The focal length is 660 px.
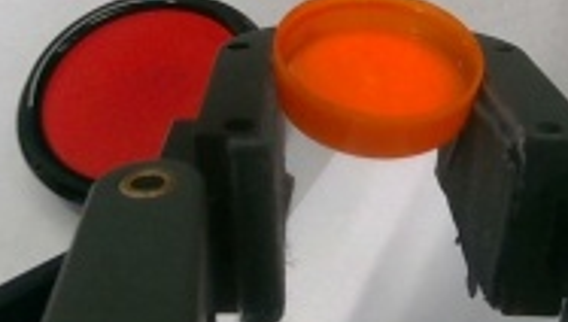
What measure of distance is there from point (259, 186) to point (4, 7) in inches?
6.83

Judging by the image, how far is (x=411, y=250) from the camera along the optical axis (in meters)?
0.156

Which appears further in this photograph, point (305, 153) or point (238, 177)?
point (305, 153)

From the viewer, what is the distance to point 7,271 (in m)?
0.167

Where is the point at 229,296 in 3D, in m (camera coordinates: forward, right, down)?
(0.076, -0.006, 0.015)

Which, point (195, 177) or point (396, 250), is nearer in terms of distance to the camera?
point (195, 177)

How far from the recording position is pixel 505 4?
0.190 m

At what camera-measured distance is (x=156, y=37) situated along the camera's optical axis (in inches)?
7.23

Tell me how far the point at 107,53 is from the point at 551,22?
12.5 cm

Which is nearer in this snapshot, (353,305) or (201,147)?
(201,147)

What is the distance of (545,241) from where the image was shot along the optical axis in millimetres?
72

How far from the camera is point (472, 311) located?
0.147m

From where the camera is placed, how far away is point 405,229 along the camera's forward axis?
0.159 meters

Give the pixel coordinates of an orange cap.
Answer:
(378,71)

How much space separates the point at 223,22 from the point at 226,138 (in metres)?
0.115

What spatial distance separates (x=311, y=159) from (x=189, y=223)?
0.355 ft

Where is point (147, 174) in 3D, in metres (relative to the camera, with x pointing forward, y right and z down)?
(0.075, -0.015, 0.001)

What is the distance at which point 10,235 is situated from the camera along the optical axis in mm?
172
